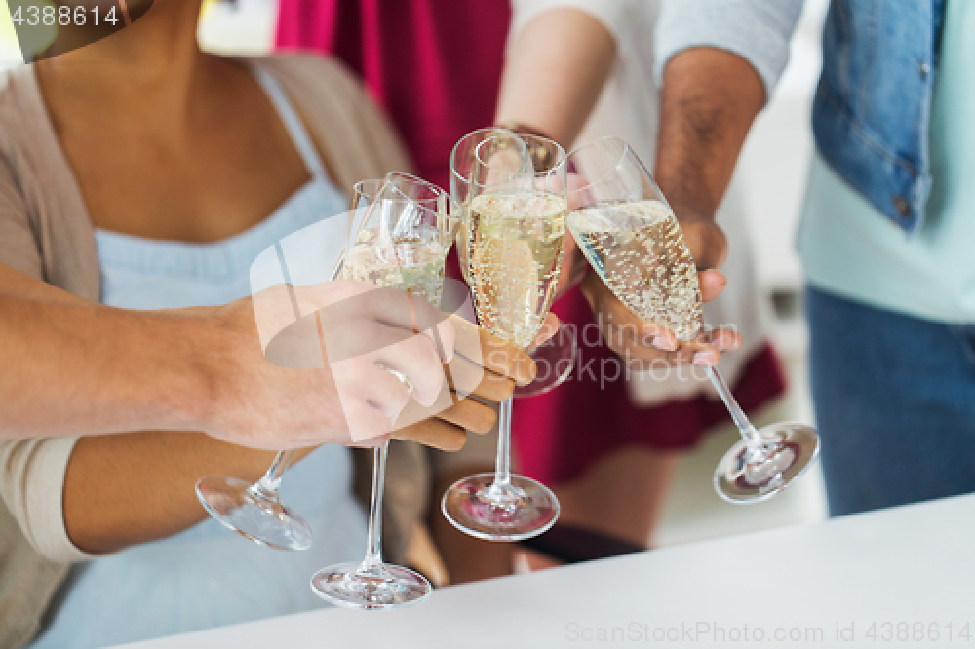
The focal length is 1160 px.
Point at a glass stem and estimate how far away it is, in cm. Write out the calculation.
Position in the image: (377, 511)
Opposite edges: (371, 570), (381, 445)
Size in the image = √((381 - 371)² + (570 - 445)²) = 125 px
Physical size ≈ 6.3 cm
Depth = focal length · physical size / size in the image = 1160 · 6.3 / 125 = 58.5 cm
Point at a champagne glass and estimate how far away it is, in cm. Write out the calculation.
Position in the image: (418, 271)
Opposite edges: (367, 607), (406, 174)
Size in the image = √((406 - 367)² + (607 - 174)²) = 435 px
Physical size ≈ 20.0 cm
Depth = focal length · physical size / size in the image = 1160 · 20.0 / 435 = 53.3 cm
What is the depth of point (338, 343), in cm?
49.7
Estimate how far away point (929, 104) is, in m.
0.72
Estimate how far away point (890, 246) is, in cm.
80.0
